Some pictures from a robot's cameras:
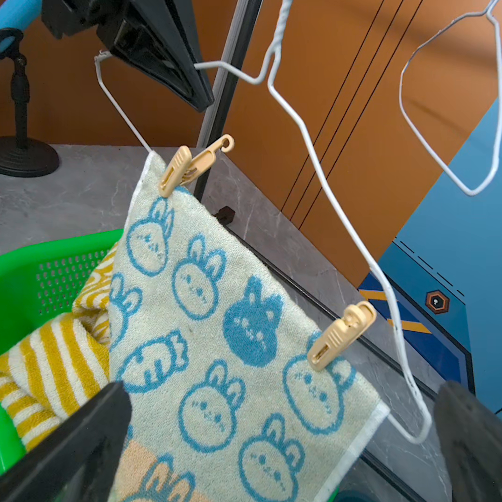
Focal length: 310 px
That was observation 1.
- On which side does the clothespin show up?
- Right.
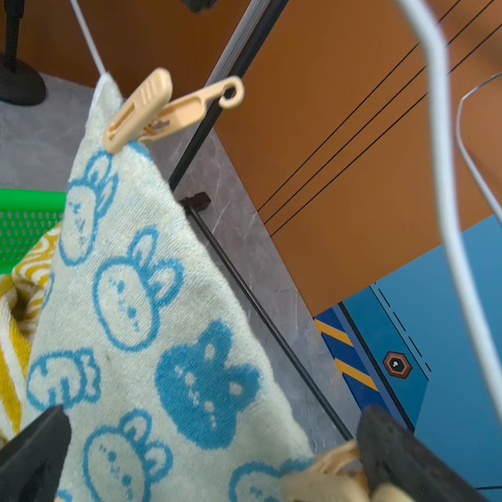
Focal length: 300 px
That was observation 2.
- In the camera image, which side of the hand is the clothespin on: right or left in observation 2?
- Left.
